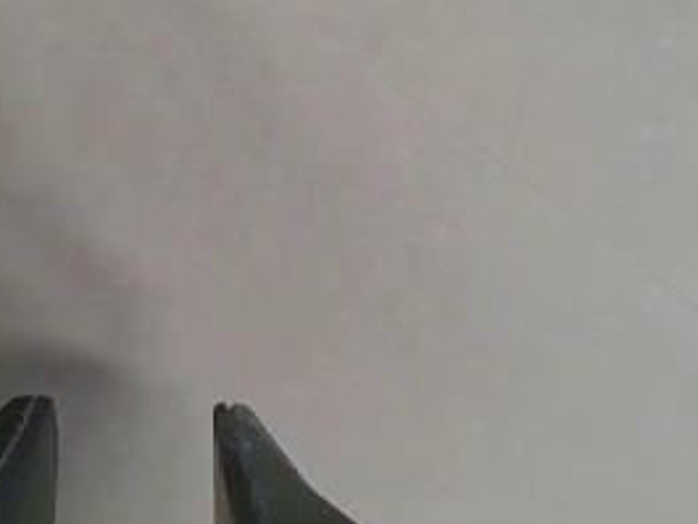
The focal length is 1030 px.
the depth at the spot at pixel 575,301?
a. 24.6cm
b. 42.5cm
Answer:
a
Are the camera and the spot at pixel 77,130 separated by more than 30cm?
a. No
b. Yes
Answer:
a
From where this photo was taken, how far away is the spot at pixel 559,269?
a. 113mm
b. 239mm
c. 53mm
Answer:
b
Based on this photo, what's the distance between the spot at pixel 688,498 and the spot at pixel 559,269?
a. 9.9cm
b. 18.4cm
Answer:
a
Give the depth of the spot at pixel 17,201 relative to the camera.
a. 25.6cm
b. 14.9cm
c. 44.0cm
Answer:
b
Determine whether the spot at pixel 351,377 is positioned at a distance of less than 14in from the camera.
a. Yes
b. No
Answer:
a
